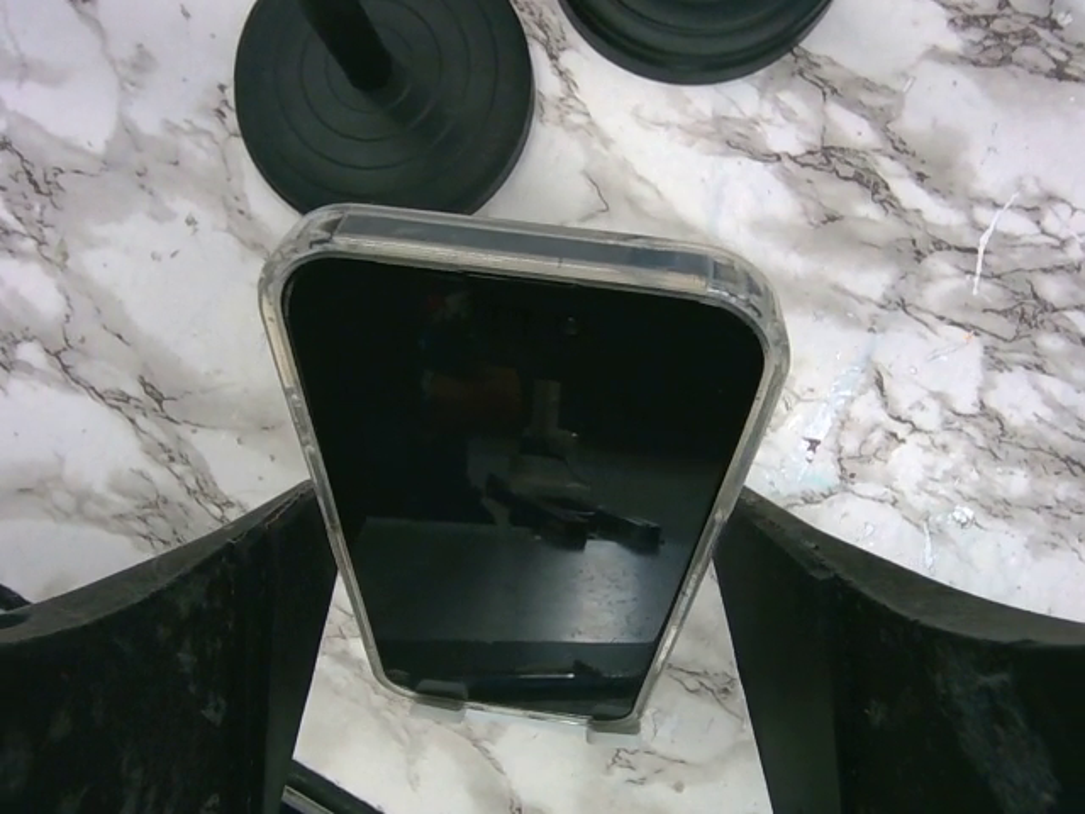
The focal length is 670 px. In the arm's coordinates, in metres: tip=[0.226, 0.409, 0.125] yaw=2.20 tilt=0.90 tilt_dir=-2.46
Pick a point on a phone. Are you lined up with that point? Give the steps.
Phone: at (533, 406)
Spot straight below the gripper: (521, 499)
Offset right in the picture: about 0.008 m
Offset up in the picture: about 0.019 m
Picture right, in the arm's axes = (cos(yaw), sin(yaw)) = (cos(2.20), sin(2.20)) = (-0.589, 0.808)
Picture up, in the arm's axes = (-sin(yaw), cos(yaw)) = (-0.808, -0.589)
Move = offset right * picture right + offset up * picture up = 0.008 * (-0.589, 0.808) + 0.019 * (-0.808, -0.589) = (-0.020, -0.005) m
Target = tip + move = (0.226, 0.409) + (-0.020, -0.005) = (0.206, 0.404) m
Length of the move = sqrt((-0.020)^2 + (-0.005)^2) = 0.021 m
Lined up (within 0.02 m)? 0.021 >= 0.02, so no
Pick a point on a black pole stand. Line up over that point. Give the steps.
Black pole stand: at (394, 102)
Spot straight below the gripper: (521, 499)
Offset right in the picture: about -0.052 m
Offset up in the picture: about 0.133 m
Picture right, in the arm's axes = (cos(yaw), sin(yaw)) = (cos(2.20), sin(2.20)) = (-0.589, 0.808)
Picture up, in the arm's axes = (-sin(yaw), cos(yaw)) = (-0.808, -0.589)
Move = offset right * picture right + offset up * picture up = -0.052 * (-0.589, 0.808) + 0.133 * (-0.808, -0.589) = (-0.077, -0.120) m
Target = tip + move = (0.226, 0.409) + (-0.077, -0.120) = (0.149, 0.289) m
Length of the move = sqrt((-0.077)^2 + (-0.120)^2) = 0.143 m
Lined up already (within 0.02 m)? 0.143 >= 0.02, so no
